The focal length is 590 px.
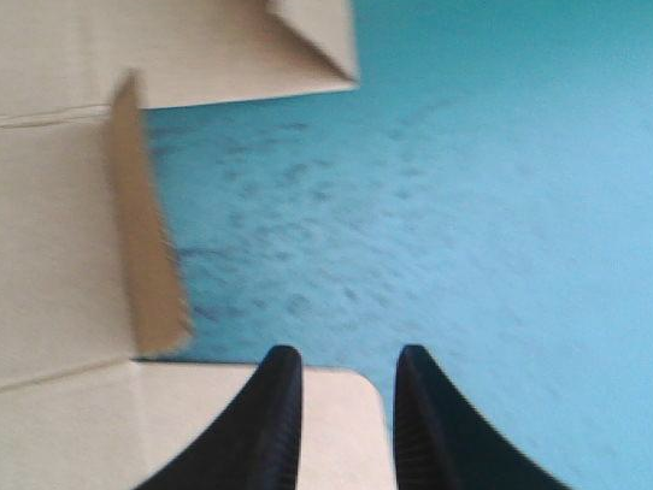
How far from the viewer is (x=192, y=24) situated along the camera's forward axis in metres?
0.24

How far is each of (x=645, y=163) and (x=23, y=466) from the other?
317mm

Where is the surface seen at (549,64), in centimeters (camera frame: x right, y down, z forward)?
(11.0, -8.9, 29.1)

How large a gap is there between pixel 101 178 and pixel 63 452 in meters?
0.10

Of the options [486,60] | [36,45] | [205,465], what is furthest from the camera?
[486,60]

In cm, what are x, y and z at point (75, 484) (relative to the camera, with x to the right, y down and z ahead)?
(-9.4, 9.0, 23.0)

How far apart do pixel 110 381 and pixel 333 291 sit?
9.4 cm

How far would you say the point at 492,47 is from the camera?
0.917ft

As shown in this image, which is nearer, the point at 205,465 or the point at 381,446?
the point at 205,465

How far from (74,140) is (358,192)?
4.53 inches

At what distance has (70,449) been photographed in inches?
9.01

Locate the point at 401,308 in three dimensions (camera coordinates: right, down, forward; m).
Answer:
(0.034, 0.029, 0.267)

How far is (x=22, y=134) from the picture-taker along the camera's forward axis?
0.22m

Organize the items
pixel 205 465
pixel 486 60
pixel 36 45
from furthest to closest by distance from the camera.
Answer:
1. pixel 486 60
2. pixel 36 45
3. pixel 205 465

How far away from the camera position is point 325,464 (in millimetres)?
259

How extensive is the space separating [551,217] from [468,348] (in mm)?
77

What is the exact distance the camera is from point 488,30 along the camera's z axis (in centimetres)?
27.9

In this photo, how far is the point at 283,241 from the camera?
25.0cm

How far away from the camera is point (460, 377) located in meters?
0.28

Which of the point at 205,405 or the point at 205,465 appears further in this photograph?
the point at 205,405

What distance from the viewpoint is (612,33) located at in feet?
0.98

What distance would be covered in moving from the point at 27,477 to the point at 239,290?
10.1 centimetres

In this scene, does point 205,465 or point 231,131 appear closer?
point 205,465
